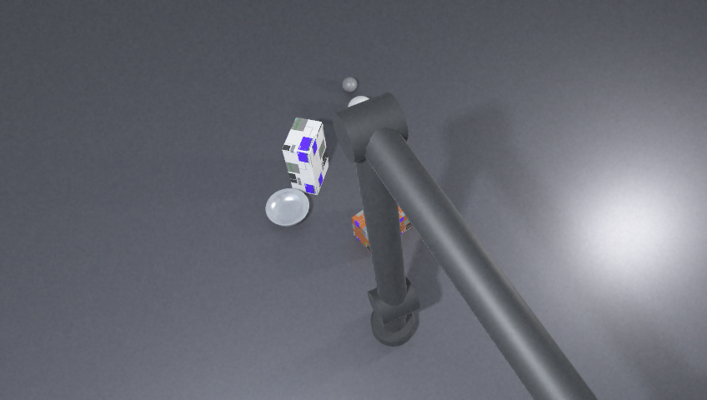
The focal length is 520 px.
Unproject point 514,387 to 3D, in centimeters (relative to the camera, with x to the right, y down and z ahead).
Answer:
(30.2, 35.1, 98.2)

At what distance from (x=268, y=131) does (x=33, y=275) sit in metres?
0.63

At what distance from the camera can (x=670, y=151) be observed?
49.35 inches

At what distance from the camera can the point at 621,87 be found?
137.2cm

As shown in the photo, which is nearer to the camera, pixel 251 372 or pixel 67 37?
pixel 251 372

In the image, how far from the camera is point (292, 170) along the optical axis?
117.7 centimetres

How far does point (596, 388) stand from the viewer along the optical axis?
0.97 metres

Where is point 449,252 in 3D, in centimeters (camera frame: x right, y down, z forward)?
(10.2, 5.5, 55.6)

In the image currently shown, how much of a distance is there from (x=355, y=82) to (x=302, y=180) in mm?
350

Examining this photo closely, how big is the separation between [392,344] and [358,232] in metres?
0.25

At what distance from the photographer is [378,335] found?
1016mm

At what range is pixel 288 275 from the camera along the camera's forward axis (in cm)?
113.1

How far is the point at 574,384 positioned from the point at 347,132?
351mm

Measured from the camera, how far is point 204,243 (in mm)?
1184

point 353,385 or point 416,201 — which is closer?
point 416,201

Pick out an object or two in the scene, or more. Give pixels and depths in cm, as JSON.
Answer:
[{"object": "box", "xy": [306, 155], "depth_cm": 111.2}, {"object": "ball", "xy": [349, 84], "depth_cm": 138.2}, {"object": "bowl", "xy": [287, 207], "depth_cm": 122.1}]

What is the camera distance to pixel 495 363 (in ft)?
3.30
